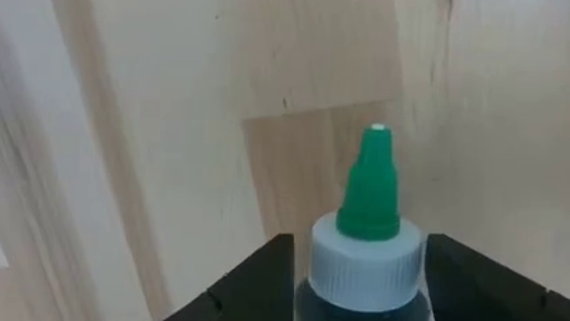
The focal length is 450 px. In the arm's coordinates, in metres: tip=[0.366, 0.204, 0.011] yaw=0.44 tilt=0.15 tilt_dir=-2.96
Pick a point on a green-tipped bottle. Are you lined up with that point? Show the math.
Green-tipped bottle: pixel (361, 303)
Where the gripper would land: (361, 250)
Gap right in the image ~ 0.001 m
Gap up in the image ~ -0.005 m
Image right, in the arm's axes = (cos(yaw), sin(yaw)) = (cos(0.44), sin(0.44)) = (0.905, 0.426)
Image up, in the arm's axes = (-sin(yaw), cos(yaw)) = (-0.426, 0.905)
Move = gap right * image right + gap up * image up = 0.001 * (0.905, 0.426) + (-0.005) * (-0.426, 0.905) = (0.003, -0.004) m
Goal = tip + move = (0.366, 0.204) + (0.003, -0.004) = (0.369, 0.200) m
Distance to move = sqrt(0.003**2 + (-0.004)**2) = 0.005 m
Lined up (within 0.02 m)? 0.005 < 0.02, so yes
